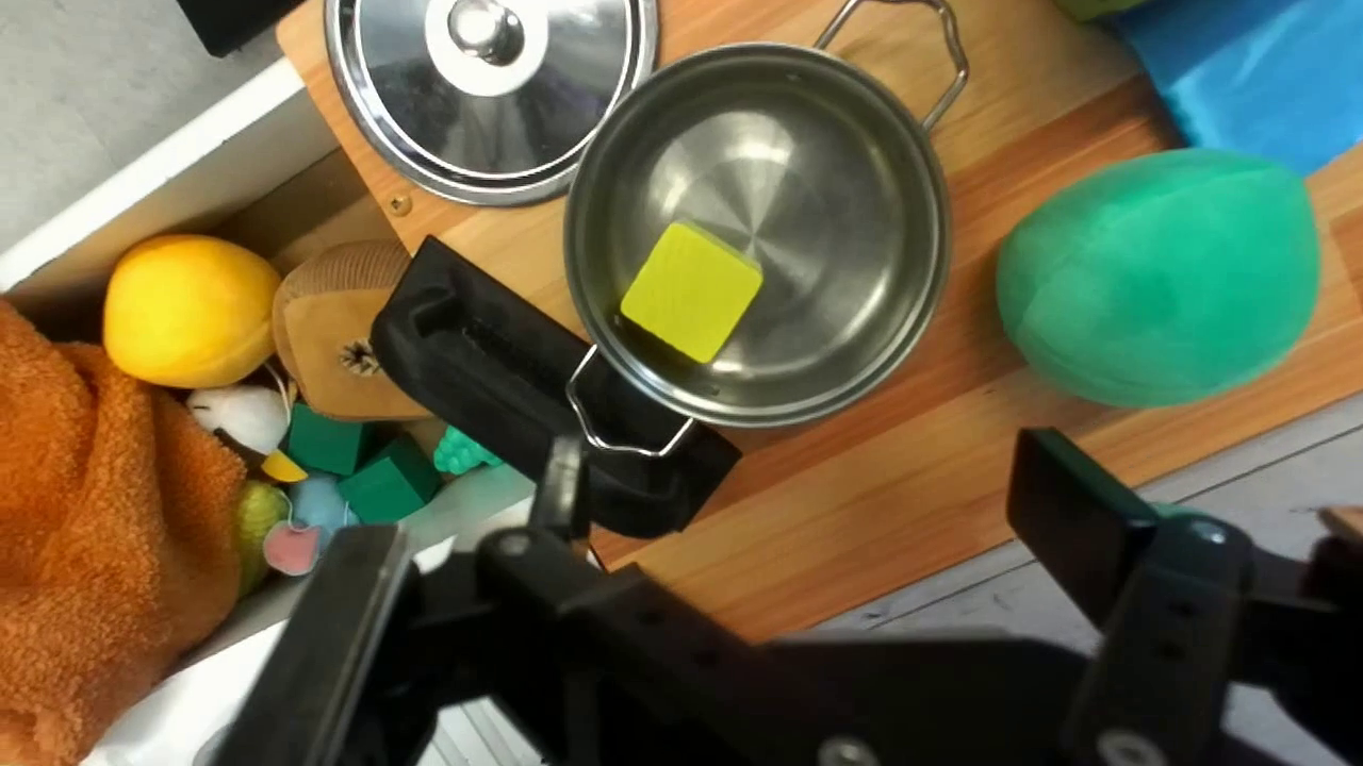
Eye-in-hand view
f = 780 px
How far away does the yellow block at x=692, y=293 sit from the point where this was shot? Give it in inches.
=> approximately 9.0 in
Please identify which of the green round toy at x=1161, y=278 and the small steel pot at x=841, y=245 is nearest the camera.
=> the green round toy
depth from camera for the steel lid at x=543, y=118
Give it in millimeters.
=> approximately 245 mm
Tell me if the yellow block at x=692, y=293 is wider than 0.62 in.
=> yes
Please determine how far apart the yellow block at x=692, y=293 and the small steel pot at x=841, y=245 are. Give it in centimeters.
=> approximately 5.3 cm
